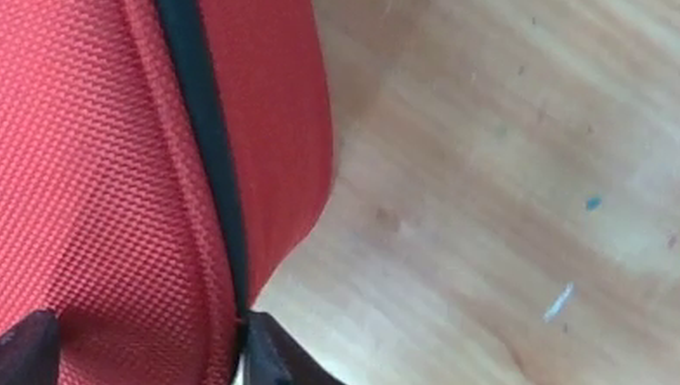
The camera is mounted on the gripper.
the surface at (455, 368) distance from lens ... 228 millimeters
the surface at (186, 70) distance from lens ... 123 millimeters
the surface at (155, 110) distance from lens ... 122 millimeters
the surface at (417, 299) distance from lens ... 226 millimeters
